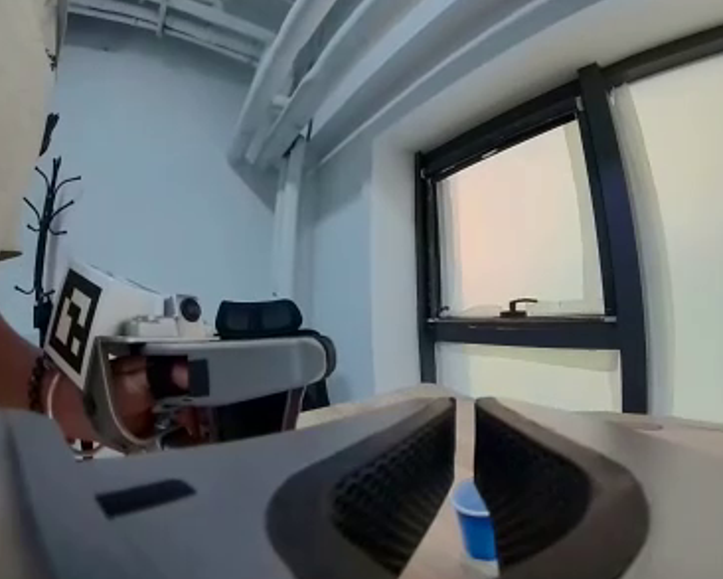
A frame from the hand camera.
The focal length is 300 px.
nearer to lens (the spot at (481,72) / the blue cup at pixel (473,524)) ... blue cup at pixel (473,524)
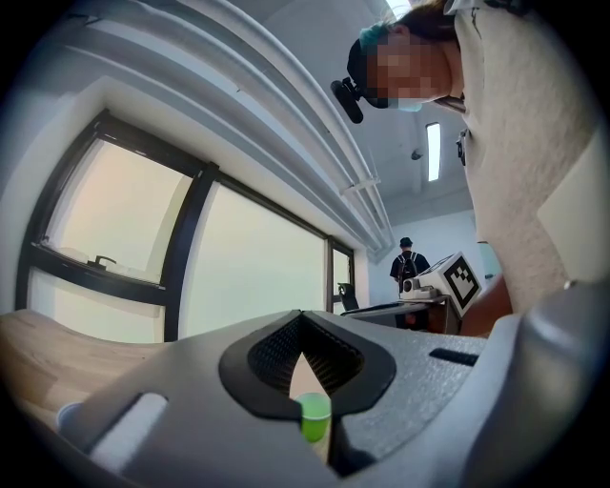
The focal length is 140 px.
nearer to lens (the spot at (277,233) / the spot at (417,211)) ... spot at (277,233)
